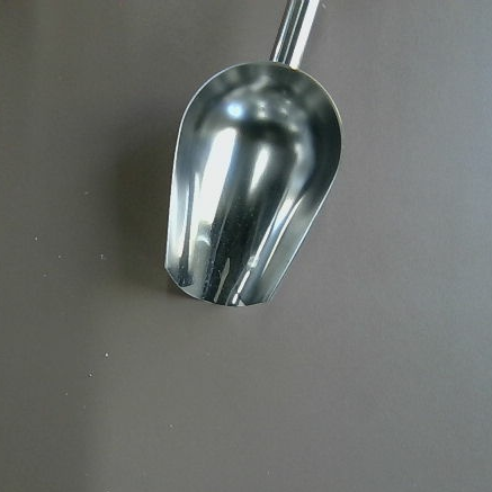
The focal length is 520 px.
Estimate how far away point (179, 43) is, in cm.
34.5
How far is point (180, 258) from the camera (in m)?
0.324
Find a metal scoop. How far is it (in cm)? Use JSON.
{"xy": [259, 137], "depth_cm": 32.8}
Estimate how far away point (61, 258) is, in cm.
33.5
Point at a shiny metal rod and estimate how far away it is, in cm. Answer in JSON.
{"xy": [296, 25], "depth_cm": 30.2}
